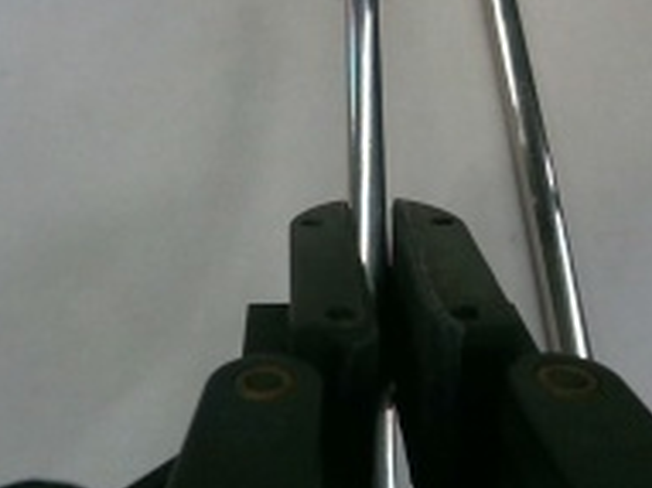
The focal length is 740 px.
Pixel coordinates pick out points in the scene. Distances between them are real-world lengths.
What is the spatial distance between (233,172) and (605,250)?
0.242 ft

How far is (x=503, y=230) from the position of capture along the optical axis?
0.144 meters

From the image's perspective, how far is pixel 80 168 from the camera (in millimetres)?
136

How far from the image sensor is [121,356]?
0.454 feet

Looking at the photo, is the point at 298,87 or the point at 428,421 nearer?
the point at 428,421

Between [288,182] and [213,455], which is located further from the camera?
[288,182]

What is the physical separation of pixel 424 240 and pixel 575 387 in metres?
0.028

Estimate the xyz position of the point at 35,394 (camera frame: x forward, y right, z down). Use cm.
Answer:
(13.7, -5.4, 2.8)

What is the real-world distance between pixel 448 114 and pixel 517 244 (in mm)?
28

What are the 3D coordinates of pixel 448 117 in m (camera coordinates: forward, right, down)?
(0.142, 0.023, -0.024)

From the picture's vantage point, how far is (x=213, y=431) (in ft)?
0.210

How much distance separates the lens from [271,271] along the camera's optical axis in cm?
14.0

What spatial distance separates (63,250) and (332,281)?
7.1 cm

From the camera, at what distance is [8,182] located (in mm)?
135

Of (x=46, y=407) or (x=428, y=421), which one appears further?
(x=46, y=407)

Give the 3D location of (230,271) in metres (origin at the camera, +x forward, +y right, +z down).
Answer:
(0.139, -0.018, 0.005)

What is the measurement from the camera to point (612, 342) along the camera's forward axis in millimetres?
146

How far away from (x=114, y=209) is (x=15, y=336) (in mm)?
30

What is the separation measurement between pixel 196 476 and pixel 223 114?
0.091m

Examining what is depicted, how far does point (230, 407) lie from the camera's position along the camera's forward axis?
67mm

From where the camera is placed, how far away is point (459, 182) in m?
0.143
